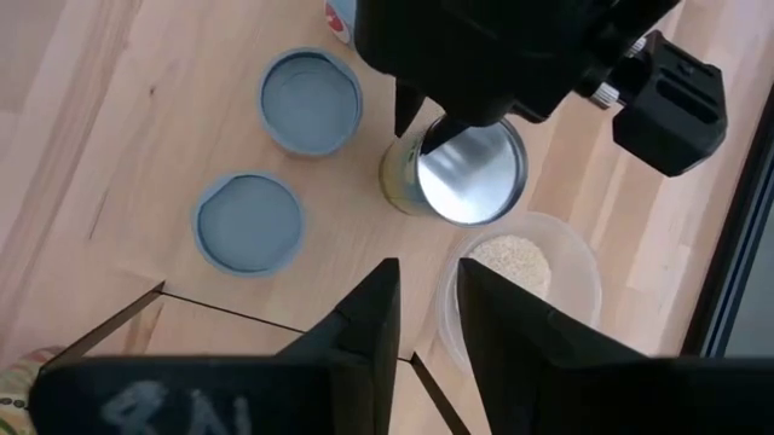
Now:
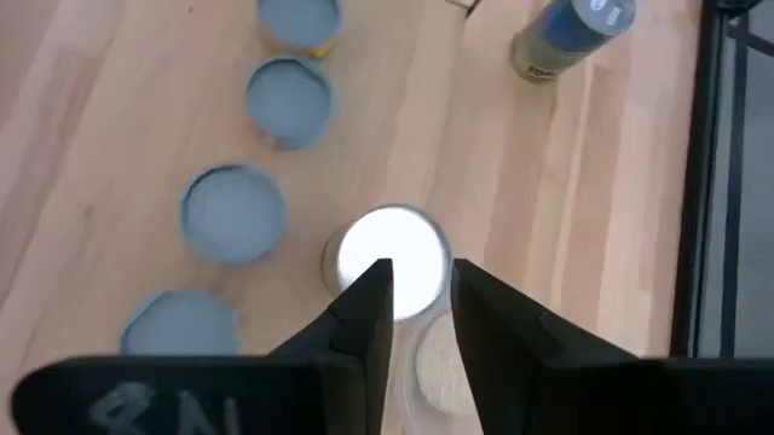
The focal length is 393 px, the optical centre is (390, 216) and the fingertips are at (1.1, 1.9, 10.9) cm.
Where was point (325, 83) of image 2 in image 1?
out of view
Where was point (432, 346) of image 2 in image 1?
[486, 256]
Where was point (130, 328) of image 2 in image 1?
[202, 207]
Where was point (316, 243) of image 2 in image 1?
[380, 144]
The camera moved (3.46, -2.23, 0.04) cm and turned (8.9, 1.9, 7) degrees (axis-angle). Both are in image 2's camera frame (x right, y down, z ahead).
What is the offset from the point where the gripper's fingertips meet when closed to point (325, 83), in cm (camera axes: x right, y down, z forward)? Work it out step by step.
In image 1: out of view, so can't triangulate
Estimated depth ~ 29.3 cm
Right of the camera = (x - centre x) * depth / focal length = (325 - 390) * 29.3 / 393 = -4.8 cm
Down from the camera = (y - centre y) * depth / focal length = (83 - 216) * 29.3 / 393 = -9.9 cm
Offset = (right, down, depth) - fingertips = (-4.8, -9.9, 29.3) - (1.1, 1.9, 10.9) = (-5.9, -11.8, 18.4) cm
Would closing now pinch that exact spot? no
